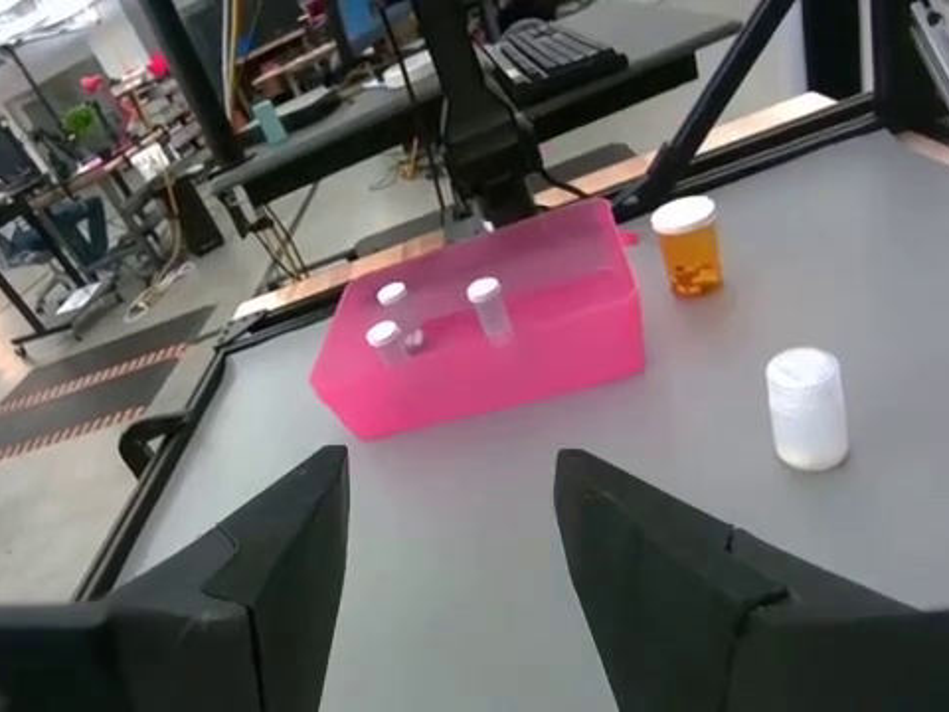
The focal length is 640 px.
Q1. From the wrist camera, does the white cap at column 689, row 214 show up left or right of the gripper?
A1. right

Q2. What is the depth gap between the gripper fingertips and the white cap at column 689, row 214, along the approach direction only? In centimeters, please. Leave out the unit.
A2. 38.9

